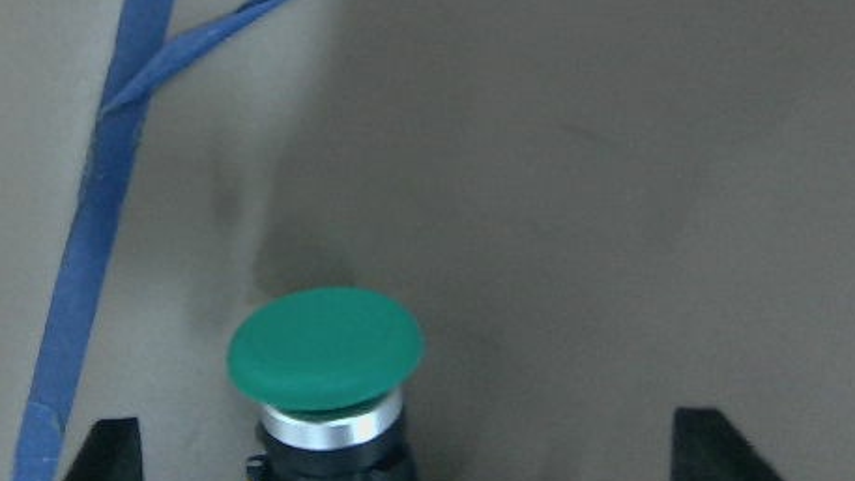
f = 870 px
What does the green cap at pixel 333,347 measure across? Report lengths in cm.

Roughly 3.8 cm

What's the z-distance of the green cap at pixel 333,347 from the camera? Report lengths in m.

Roughly 0.167 m

